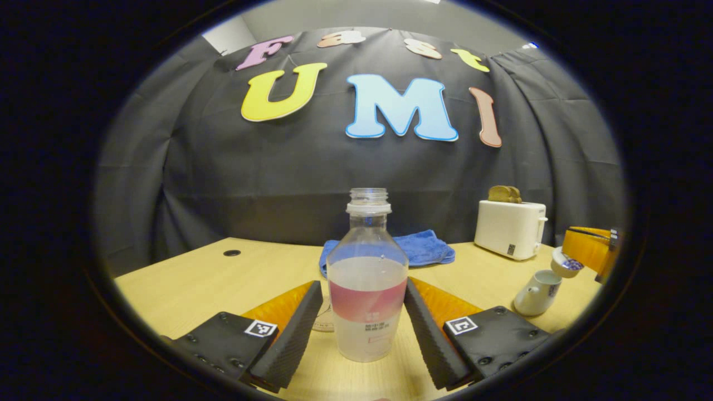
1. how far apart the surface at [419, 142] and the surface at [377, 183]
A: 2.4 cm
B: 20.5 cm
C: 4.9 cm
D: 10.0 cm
B
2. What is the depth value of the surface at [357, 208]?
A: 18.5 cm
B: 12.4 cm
B
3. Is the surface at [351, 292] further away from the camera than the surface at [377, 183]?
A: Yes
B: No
B
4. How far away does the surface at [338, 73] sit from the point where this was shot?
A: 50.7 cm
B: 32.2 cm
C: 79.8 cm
A
